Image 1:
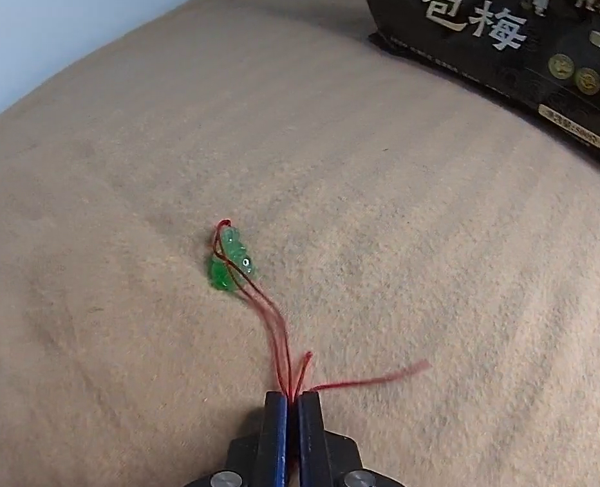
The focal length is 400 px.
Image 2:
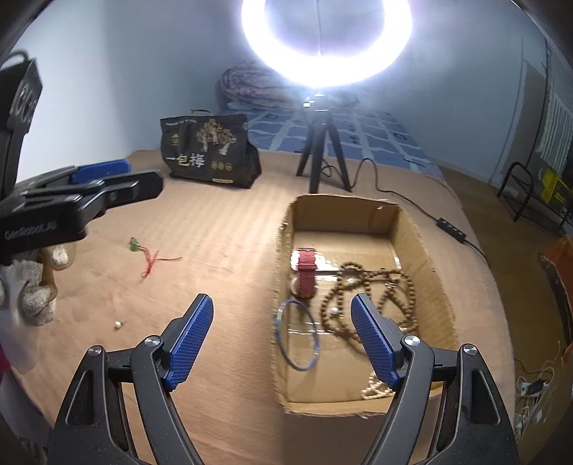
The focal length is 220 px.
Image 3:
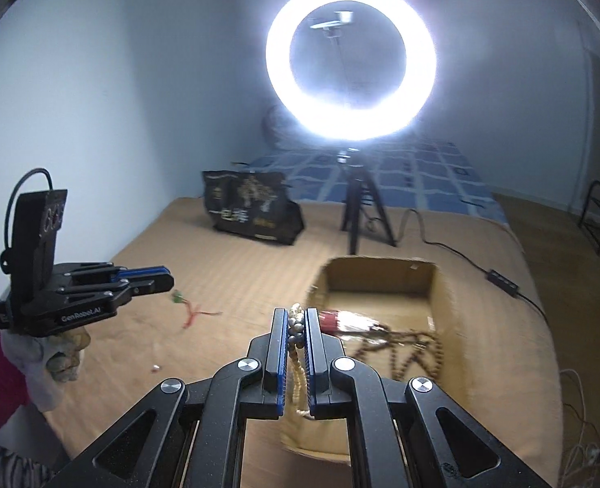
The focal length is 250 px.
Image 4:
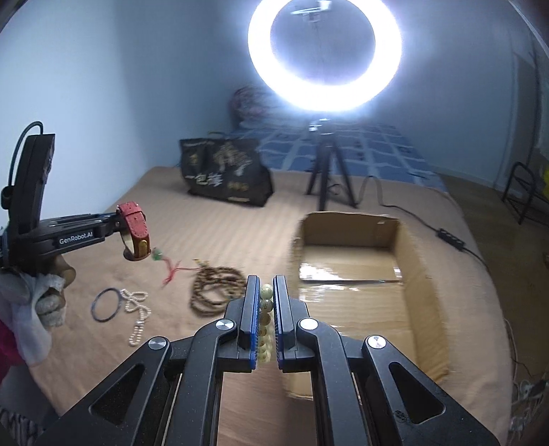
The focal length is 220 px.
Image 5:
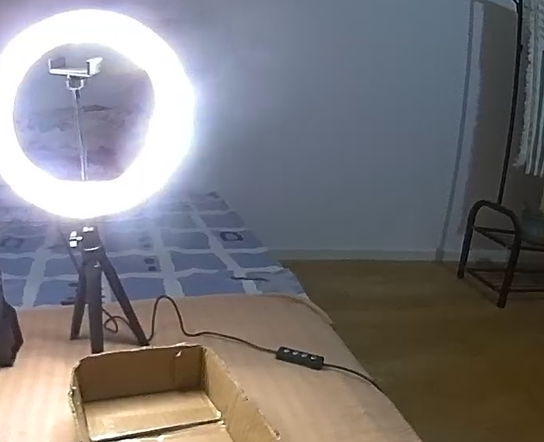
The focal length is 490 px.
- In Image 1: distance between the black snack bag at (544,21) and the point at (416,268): 18.4 cm
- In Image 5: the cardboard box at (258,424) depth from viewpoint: 45.6 cm
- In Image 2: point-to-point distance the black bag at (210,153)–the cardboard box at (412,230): 39.2 cm
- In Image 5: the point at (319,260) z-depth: 217.9 cm
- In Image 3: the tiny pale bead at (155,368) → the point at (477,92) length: 186.1 cm
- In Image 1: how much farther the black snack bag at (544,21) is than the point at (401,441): 7.1 cm
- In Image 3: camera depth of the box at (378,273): 35.0 cm
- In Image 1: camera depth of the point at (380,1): 25.6 cm
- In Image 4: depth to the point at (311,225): 34.3 cm
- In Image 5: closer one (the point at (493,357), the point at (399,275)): The point at (493,357)
